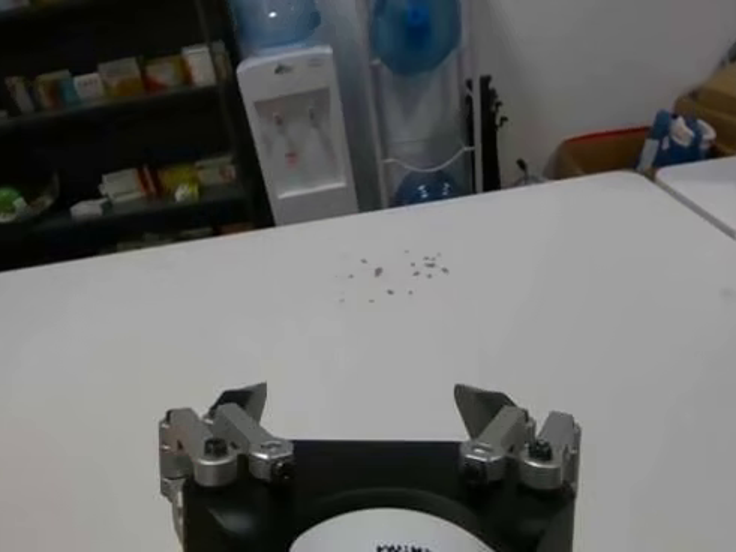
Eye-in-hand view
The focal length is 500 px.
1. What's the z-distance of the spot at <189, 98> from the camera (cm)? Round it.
~183 cm.
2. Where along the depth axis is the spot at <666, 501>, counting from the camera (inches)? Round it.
~11 in.
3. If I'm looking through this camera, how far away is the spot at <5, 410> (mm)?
~427 mm.
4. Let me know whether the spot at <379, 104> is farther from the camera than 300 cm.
No.
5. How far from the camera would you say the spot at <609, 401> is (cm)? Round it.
~35 cm.
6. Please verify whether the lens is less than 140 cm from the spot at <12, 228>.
No.
